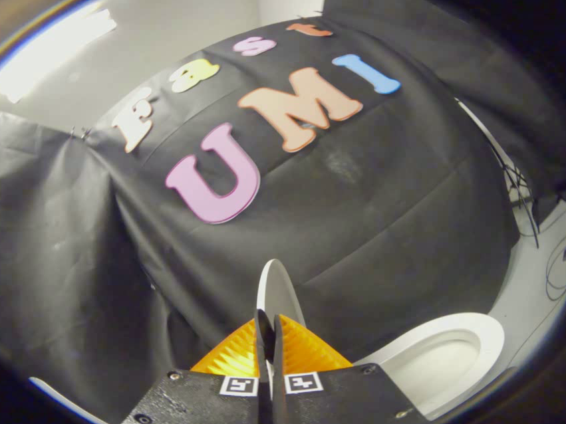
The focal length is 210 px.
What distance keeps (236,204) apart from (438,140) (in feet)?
2.210

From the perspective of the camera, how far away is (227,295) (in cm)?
58.0

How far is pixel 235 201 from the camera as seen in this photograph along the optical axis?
62.5cm

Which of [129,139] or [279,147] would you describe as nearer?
[279,147]

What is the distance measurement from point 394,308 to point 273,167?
581 mm

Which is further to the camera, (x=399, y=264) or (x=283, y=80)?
(x=283, y=80)

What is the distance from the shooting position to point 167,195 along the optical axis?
0.687 metres

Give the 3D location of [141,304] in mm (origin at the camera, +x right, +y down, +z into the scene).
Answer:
(-401, 297, 454)

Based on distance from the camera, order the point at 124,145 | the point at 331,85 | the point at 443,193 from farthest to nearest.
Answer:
the point at 124,145, the point at 331,85, the point at 443,193

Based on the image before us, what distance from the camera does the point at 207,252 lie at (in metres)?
0.617

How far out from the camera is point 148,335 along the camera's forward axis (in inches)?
14.85

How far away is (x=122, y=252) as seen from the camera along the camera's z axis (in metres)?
0.541

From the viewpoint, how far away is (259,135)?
24.67 inches

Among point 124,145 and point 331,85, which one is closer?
point 331,85

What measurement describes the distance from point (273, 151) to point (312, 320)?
1.874 feet

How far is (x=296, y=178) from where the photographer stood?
22.90 inches

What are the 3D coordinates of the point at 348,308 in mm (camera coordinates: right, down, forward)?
(183, 299, 508)

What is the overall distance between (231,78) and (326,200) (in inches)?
27.48

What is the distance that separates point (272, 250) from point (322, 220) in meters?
0.166

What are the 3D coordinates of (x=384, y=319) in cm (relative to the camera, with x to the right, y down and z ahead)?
(29.2, 34.5, 48.1)

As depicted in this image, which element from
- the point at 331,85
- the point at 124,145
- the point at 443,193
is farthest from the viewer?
the point at 124,145

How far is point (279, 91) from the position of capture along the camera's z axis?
632 millimetres

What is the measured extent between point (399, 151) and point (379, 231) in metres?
0.264
